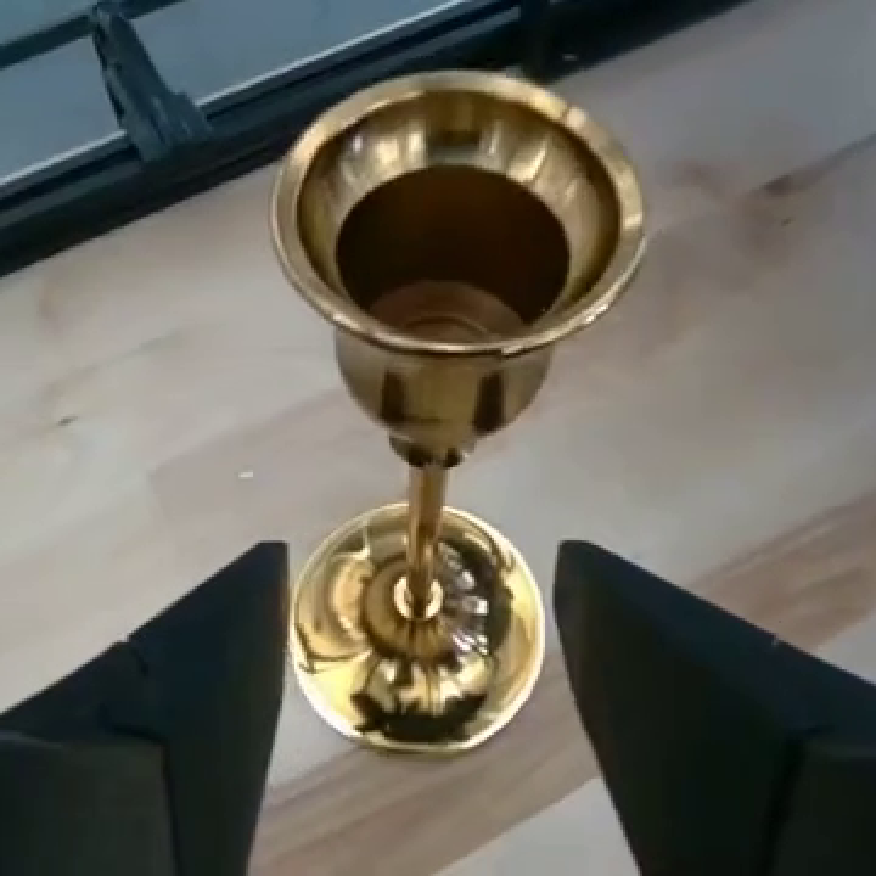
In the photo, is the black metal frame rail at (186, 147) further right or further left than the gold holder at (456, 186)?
Left.
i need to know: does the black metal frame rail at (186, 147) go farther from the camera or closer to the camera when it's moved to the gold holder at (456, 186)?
Closer.
